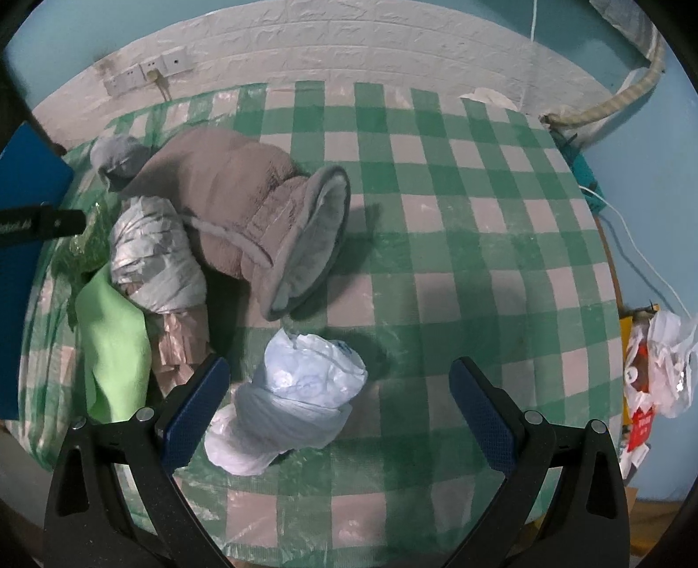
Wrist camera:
camera range gap pixel [506, 198] over pixel [538, 394] (centimeters) ... 6
nearer of pixel [380, 276] and pixel [439, 89] ... pixel [380, 276]
direct distance pixel [512, 321]–pixel [380, 276] (centimeters) ... 10
